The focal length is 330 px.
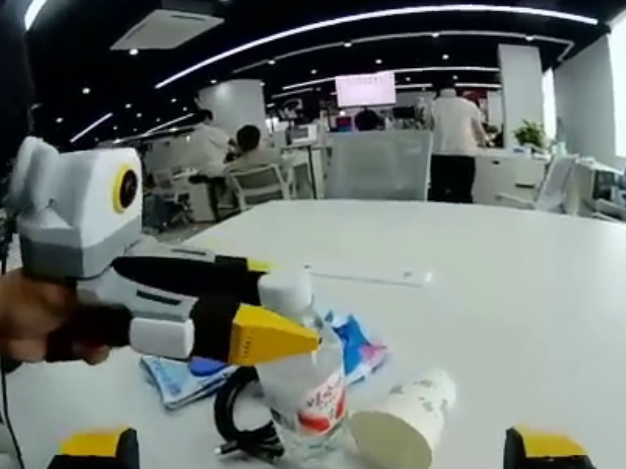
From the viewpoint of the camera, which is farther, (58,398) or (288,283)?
(58,398)

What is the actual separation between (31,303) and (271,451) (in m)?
0.239

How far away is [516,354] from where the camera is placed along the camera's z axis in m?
0.340

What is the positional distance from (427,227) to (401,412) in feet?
2.313

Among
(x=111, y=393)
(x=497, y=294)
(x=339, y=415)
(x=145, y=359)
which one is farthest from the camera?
(x=497, y=294)

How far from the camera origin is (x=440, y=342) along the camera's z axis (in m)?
0.390

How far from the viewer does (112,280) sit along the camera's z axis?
0.476 ft

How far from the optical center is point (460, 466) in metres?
0.215

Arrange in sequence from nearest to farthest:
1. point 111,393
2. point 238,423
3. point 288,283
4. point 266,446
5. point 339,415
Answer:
point 288,283, point 339,415, point 266,446, point 238,423, point 111,393

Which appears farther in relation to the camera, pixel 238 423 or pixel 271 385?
pixel 238 423

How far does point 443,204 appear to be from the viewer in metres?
1.092

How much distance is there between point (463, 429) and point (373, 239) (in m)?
0.559

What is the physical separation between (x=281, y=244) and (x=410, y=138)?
70.9 centimetres

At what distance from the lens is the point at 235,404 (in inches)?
12.79

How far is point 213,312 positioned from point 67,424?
36.1 centimetres

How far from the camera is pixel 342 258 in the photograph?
69.1 centimetres

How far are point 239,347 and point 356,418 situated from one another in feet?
0.451

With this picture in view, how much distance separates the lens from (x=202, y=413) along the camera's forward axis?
1.030 feet

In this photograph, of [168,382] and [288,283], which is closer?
[288,283]

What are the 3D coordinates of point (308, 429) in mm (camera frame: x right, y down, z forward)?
(-3, 142, 212)

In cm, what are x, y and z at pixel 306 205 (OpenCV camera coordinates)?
(-2.2, -10.7, 122.2)

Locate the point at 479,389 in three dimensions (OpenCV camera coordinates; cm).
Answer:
(18.6, 16.3, 30.1)

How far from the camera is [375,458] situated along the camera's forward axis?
0.231 metres
